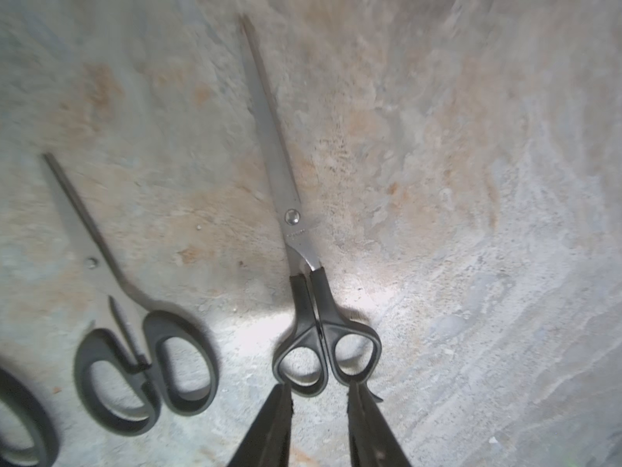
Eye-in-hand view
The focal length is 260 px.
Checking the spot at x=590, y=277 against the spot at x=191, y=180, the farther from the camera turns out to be the spot at x=590, y=277.
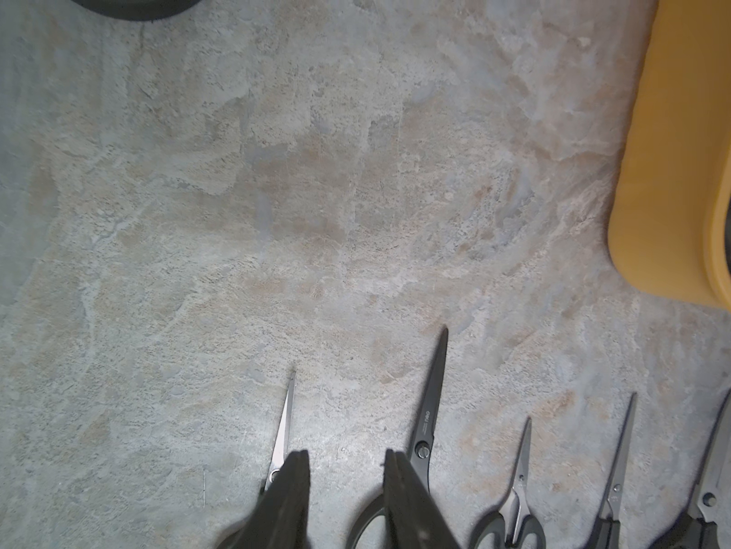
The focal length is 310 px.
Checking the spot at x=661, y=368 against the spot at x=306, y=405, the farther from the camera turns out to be the spot at x=661, y=368.
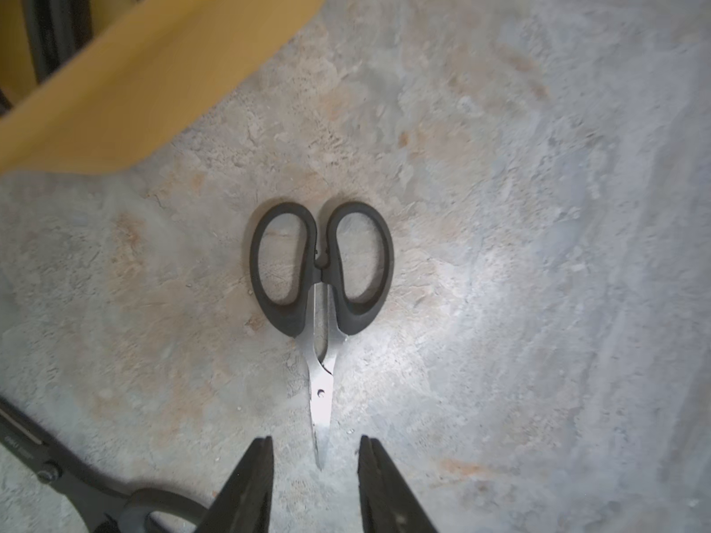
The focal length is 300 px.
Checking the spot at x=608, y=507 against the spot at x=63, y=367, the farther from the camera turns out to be the spot at x=608, y=507.
